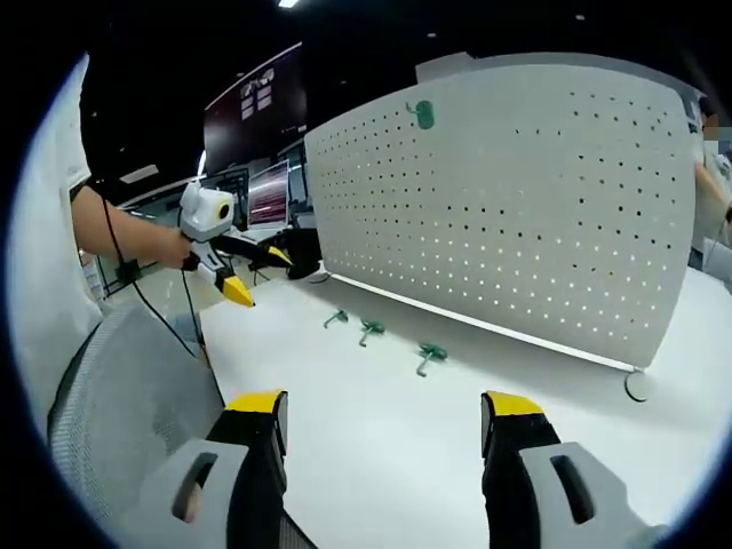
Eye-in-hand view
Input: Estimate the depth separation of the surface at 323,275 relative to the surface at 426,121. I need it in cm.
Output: It's 35.2 cm deeper.
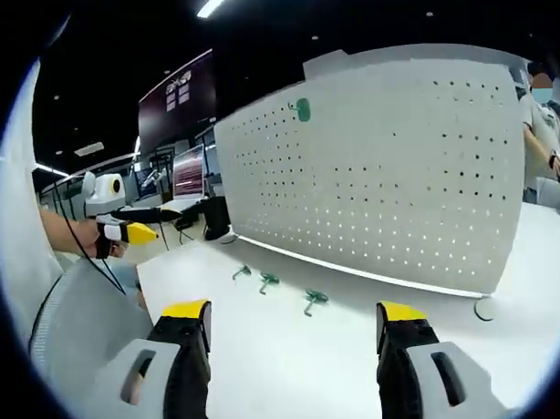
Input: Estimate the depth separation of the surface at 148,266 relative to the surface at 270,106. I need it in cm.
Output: It's 12.8 cm deeper.
